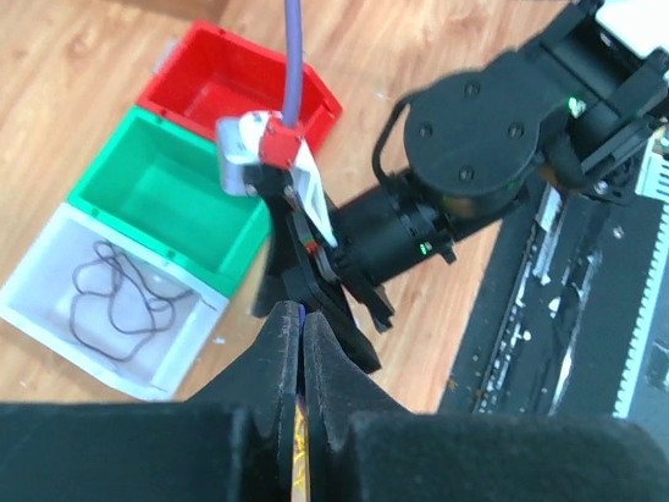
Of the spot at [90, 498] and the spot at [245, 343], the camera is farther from the spot at [245, 343].
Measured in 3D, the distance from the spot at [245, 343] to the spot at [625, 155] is 0.375 m.
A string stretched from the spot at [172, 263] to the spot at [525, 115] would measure 0.347 m.
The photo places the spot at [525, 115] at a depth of 0.227 m.
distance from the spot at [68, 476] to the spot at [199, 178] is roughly 0.578 m
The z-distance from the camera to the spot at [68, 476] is 0.031 m.
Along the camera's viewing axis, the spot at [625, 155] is 0.297 m out.
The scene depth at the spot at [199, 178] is 0.585 m.
